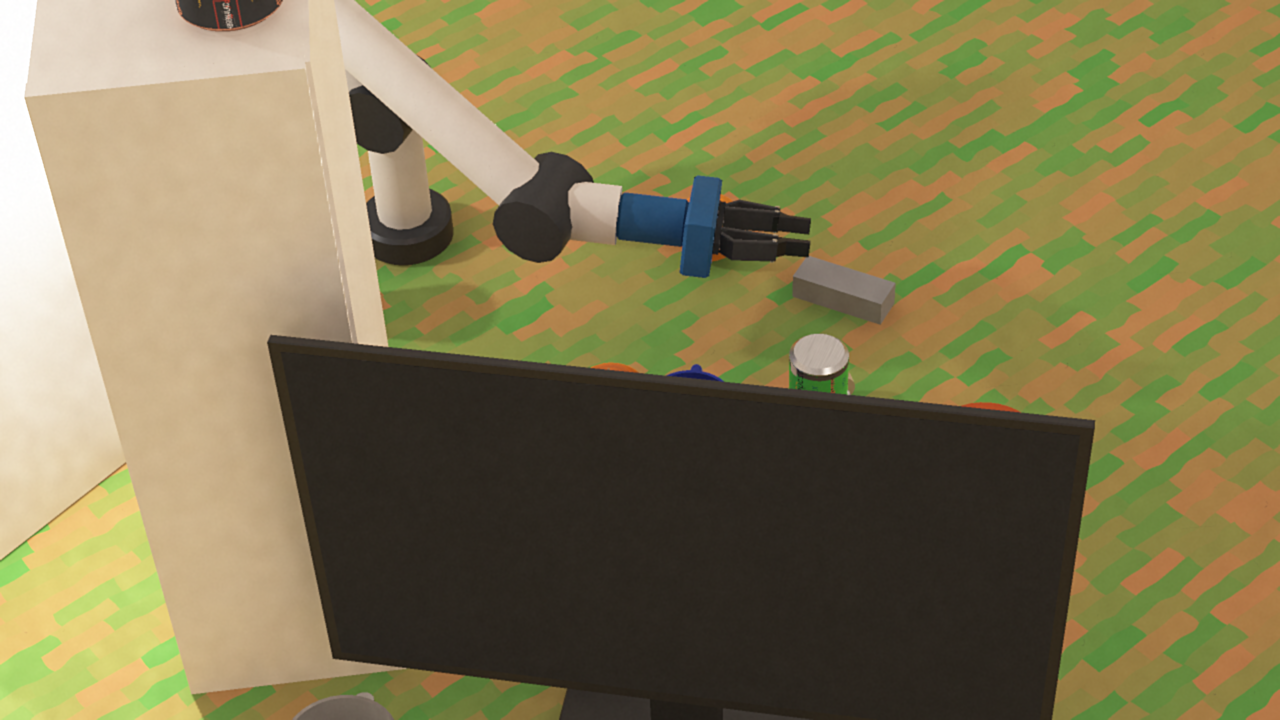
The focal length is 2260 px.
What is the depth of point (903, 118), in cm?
246.1
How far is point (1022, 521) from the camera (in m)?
1.575
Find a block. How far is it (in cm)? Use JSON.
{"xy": [844, 289], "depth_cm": 222.5}
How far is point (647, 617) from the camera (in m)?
1.725
